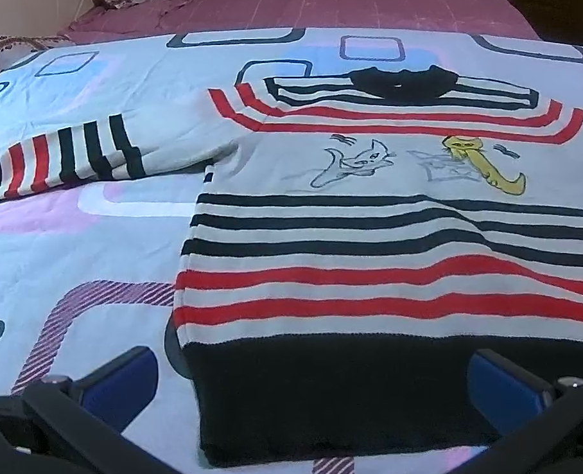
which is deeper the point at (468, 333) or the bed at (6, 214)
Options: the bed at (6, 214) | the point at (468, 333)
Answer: the bed at (6, 214)
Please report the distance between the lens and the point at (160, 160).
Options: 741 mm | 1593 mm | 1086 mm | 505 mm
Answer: 505 mm
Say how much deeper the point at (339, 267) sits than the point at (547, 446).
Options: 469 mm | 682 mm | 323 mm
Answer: 323 mm
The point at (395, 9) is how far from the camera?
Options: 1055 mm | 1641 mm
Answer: 1641 mm
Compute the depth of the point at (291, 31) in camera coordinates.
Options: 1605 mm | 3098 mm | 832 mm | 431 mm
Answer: 832 mm
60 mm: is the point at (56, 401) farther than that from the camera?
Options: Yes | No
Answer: Yes
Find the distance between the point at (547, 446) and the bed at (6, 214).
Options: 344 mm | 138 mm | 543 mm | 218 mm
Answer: 543 mm
